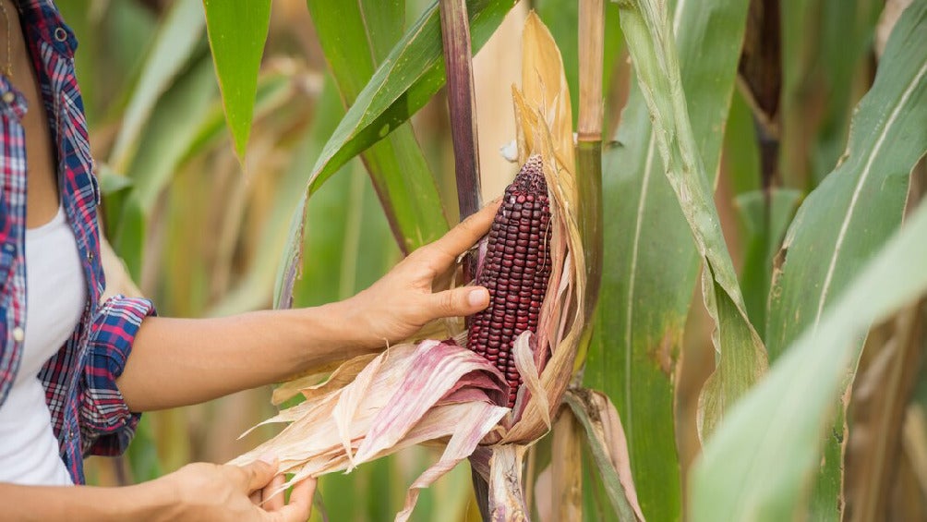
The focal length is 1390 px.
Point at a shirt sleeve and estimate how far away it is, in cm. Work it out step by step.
Pixel: (103, 373)
Endpoints: (98, 454), (121, 296)
Apparent size = sqrt((121 - 98)^2 + (454 - 296)^2) = 160 px
Physical size: about 12.1 cm
Distance from the camera = focal length * physical size / apparent size = 1390 * 12.1 / 160 = 105.1 cm
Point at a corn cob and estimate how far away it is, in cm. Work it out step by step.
Pixel: (513, 271)
Endpoints: (508, 405), (534, 156)
Apparent size = sqrt((534 - 508)^2 + (405 - 156)^2) = 250 px
Physical size: about 17.4 cm
Distance from the camera = focal length * physical size / apparent size = 1390 * 17.4 / 250 = 96.7 cm
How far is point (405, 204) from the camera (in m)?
1.155
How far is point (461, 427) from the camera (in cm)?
95.9
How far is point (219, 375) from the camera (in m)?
1.069
